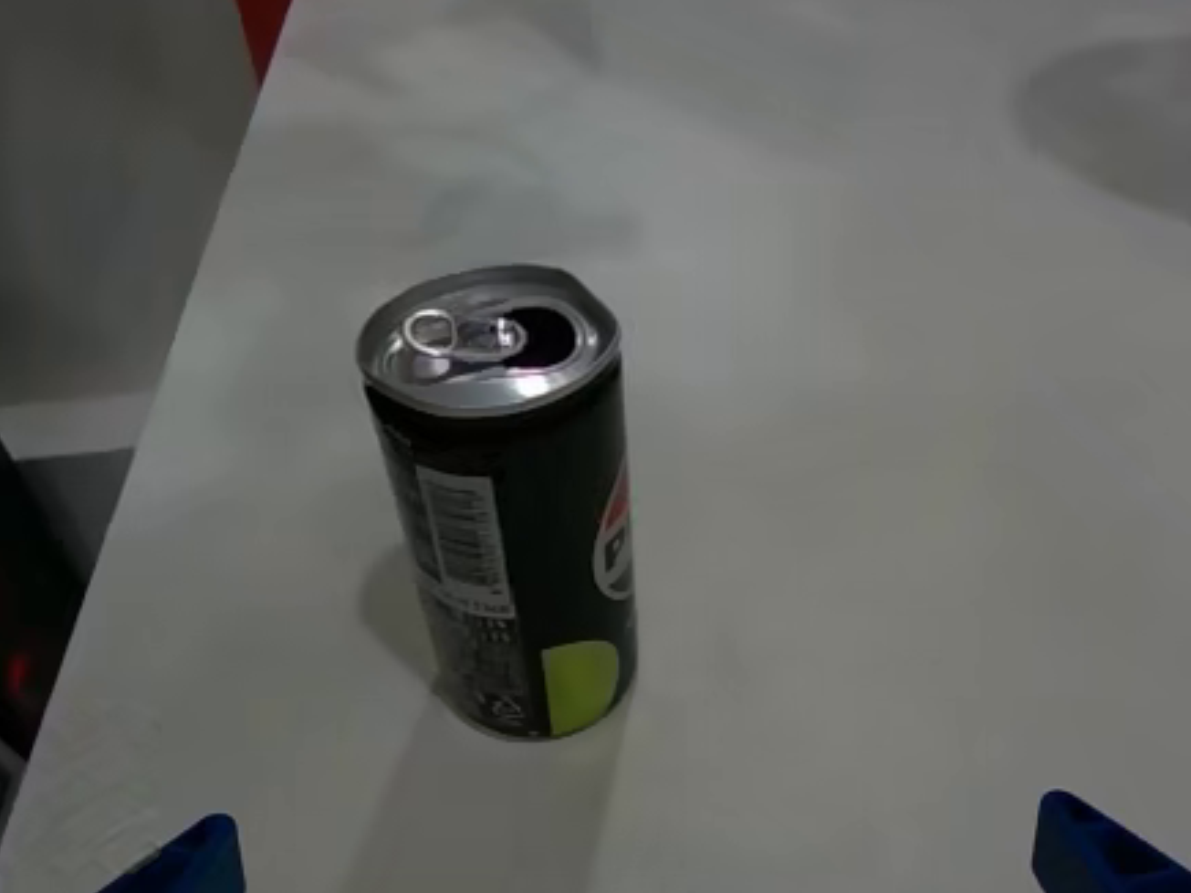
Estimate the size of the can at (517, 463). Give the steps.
Real span ≈ 10.9 cm
Opposite edges: (470, 273), (584, 727)
Span in the image = √((584 - 470)² + (727 - 273)²) = 468 px
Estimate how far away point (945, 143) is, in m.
0.502
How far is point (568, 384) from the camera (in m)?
0.200
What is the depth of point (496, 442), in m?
0.198
